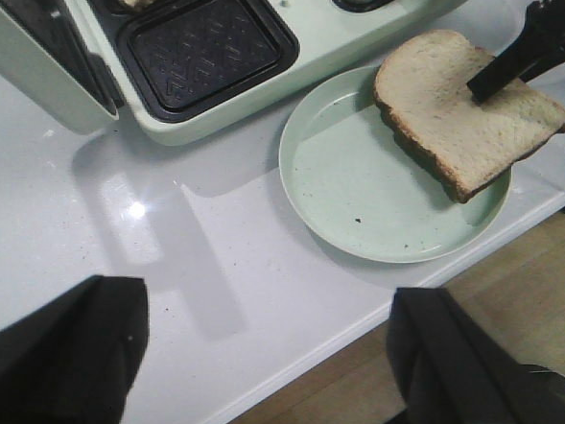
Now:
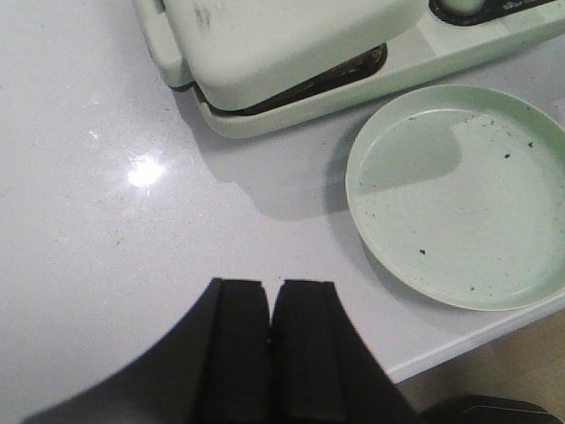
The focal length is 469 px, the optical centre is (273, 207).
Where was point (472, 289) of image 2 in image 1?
[406, 246]
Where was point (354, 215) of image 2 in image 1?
[292, 198]
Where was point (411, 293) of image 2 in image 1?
[354, 258]
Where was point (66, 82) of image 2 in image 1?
[20, 121]
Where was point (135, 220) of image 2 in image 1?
[97, 234]
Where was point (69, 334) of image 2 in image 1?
hidden
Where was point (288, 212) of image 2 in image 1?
[235, 205]
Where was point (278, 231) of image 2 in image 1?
[228, 223]
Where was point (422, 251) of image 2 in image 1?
[358, 220]
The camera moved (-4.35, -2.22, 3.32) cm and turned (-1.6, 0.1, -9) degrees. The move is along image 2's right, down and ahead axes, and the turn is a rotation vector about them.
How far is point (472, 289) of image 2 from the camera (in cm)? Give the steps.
Same point in image 1: (406, 246)
Lens distortion: small
Corrected for the turn = (406, 246) rotated by (1.6, -0.1, 9) degrees = (398, 253)
Disparity in x = 398 - 472 = -74 px
Pixels from centre = 398 - 273 = 125 px
Depth = (focal length * move right - pixels from centre * move ahead) / disparity = (469 * (-4.35) - 125 * 3.32) / (-74) = (-2040.15 - 415) / (-74) = -2455.15 / (-74) = 33.2 cm
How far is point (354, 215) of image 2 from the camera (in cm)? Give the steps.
Same point in image 1: (292, 198)
Lens distortion: small
Corrected for the turn = (292, 198) rotated by (1.6, -0.1, 9) degrees = (293, 188)
Disparity in x = 293 - 354 = -61 px
Pixels from centre = 293 - 273 = 20 px
Depth = (focal length * move right - pixels from centre * move ahead) / disparity = (469 * (-4.35) - 20 * 3.32) / (-61) = (-2040.15 - 66.4) / (-61) = -2106.55 / (-61) = 34.5 cm
